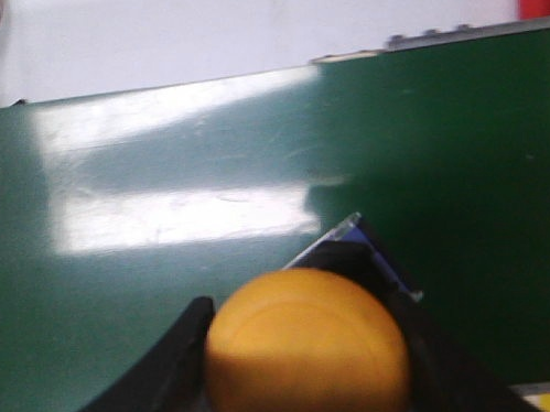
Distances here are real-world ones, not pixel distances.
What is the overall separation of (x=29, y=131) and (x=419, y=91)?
0.175m

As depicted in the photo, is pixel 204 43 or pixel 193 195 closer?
pixel 193 195

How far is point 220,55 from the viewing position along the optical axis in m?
0.314

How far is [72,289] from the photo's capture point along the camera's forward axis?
0.823ft

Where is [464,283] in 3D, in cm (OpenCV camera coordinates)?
(8.0, 3.3, 22.9)

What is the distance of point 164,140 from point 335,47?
0.393 ft

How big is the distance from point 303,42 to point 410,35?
60 mm

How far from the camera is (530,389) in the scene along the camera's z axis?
0.225m

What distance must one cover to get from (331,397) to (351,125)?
16.1 centimetres

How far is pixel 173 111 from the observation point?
0.243 metres

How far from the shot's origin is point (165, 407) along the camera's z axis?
7.6 cm

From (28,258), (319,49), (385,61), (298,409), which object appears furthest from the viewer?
(319,49)

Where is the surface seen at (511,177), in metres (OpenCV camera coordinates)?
(0.100, -0.012, 0.226)

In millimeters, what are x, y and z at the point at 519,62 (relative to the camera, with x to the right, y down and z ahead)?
(103, -60, 224)

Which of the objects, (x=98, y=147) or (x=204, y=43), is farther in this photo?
(x=204, y=43)

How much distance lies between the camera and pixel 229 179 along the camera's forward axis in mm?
241

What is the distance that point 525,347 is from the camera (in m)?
0.225

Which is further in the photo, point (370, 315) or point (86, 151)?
point (86, 151)

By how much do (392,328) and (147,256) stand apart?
6.72 inches

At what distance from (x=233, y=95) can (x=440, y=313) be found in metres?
0.130

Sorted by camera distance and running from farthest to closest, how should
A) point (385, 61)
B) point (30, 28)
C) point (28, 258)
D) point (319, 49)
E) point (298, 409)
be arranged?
point (30, 28), point (319, 49), point (28, 258), point (385, 61), point (298, 409)

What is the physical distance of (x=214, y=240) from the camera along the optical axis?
0.243m

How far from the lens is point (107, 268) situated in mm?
249
